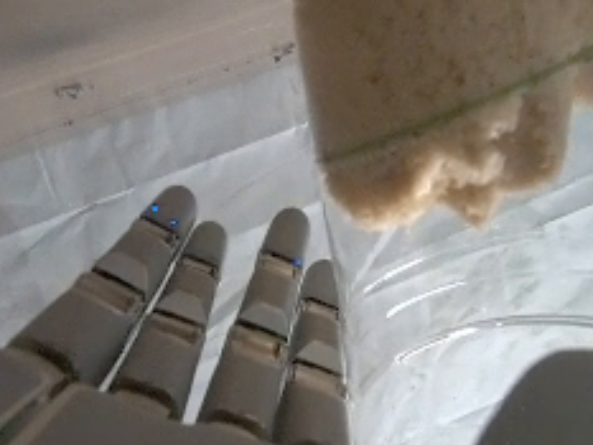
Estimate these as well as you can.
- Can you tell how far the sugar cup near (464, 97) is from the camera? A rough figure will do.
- 11 centimetres
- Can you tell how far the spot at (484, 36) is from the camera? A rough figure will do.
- 10 centimetres
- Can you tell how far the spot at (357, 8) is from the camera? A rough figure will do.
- 11 centimetres
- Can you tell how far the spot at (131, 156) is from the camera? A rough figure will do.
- 74 centimetres
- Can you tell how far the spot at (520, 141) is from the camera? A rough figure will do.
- 11 centimetres
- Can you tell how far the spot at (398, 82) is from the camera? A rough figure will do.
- 11 centimetres
